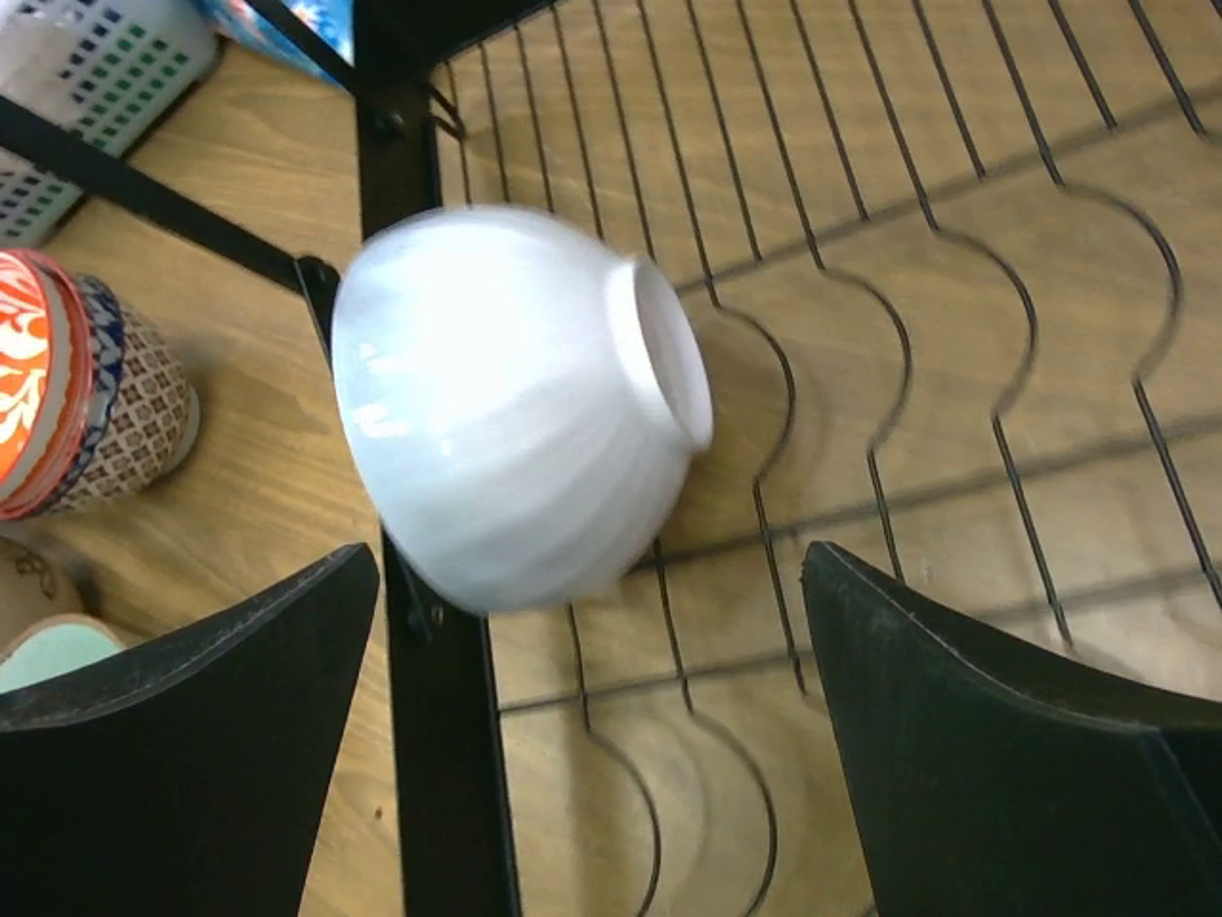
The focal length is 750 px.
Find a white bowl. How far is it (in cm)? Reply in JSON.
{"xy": [520, 367], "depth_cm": 16.8}
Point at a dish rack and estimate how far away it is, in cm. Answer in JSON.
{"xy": [927, 218], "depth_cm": 25.2}
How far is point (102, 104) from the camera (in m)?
0.415
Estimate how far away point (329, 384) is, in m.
0.350
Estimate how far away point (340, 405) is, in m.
0.172
